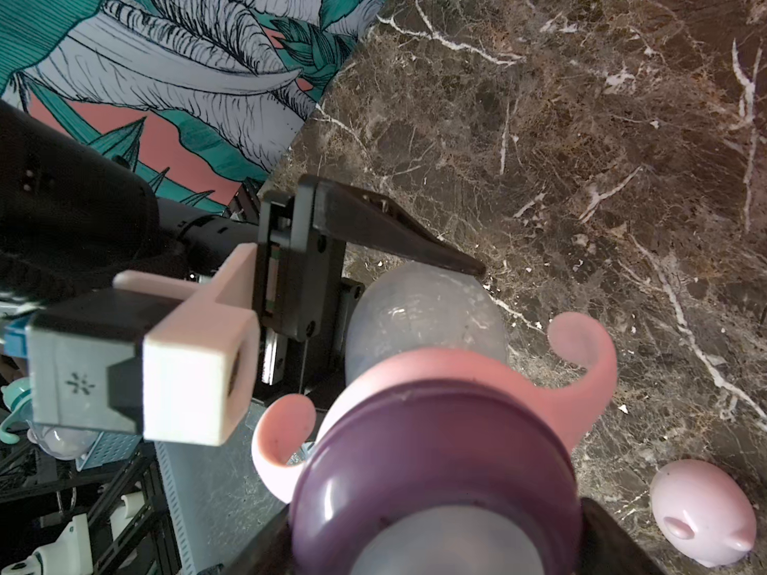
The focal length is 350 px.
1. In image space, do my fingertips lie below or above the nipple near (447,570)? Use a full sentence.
The fingertips appear above the nipple near (447,570) in the image.
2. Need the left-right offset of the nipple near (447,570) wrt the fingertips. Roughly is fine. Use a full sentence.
To line the gripper up with the nipple near (447,570), it needs to move 2 mm right.
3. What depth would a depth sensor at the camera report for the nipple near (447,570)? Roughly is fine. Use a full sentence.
The depth of the nipple near (447,570) is 65 mm.
